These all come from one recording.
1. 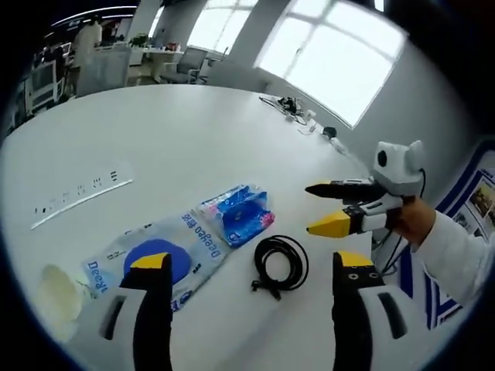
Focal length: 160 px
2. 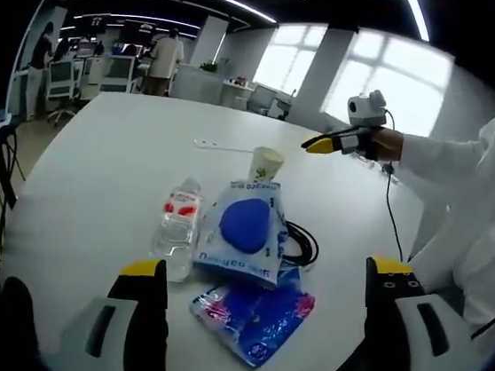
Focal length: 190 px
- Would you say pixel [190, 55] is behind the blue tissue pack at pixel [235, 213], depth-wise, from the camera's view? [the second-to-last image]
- Yep
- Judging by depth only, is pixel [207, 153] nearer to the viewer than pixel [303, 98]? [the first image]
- Yep
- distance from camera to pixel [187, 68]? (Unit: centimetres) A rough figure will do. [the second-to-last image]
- Close to 202 centimetres.
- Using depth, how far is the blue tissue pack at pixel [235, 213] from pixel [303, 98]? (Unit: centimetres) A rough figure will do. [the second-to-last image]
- 208 centimetres
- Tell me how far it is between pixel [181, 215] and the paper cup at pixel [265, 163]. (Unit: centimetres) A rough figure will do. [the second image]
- My estimate is 23 centimetres.
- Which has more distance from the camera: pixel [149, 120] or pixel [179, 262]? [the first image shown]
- Pixel [149, 120], by depth.
